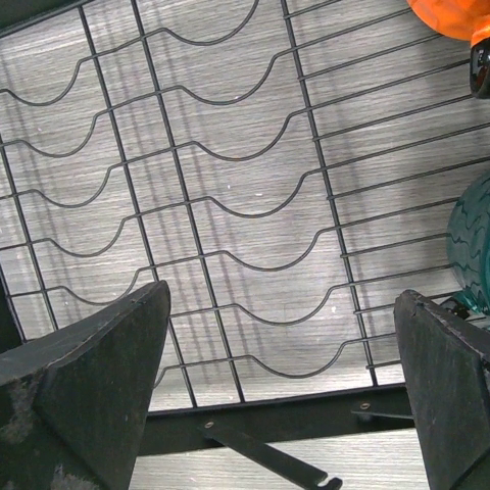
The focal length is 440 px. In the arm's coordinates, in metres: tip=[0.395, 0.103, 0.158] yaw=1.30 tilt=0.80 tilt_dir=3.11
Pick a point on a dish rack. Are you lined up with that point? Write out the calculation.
Dish rack: at (86, 184)
Spot straight below the gripper: (331, 253)
Offset right in the picture ≈ -0.167 m
Offset up in the picture ≈ 0.042 m
Picture right, in the arm's axes = (cos(yaw), sin(yaw)) = (cos(1.30), sin(1.30)) = (0.267, 0.964)
Picture up, in the arm's axes = (-sin(yaw), cos(yaw)) = (-0.964, 0.267)
Move = offset right × picture right + offset up × picture up = -0.167 × (0.267, 0.964) + 0.042 × (-0.964, 0.267) = (-0.085, -0.150) m
New position = tip + move = (0.395, 0.103) + (-0.085, -0.150) = (0.310, -0.047) m
Distance to move = √((-0.085)² + (-0.150)²) = 0.172 m
Lined up (within 0.02 m)? 0.172 ≥ 0.02, so no
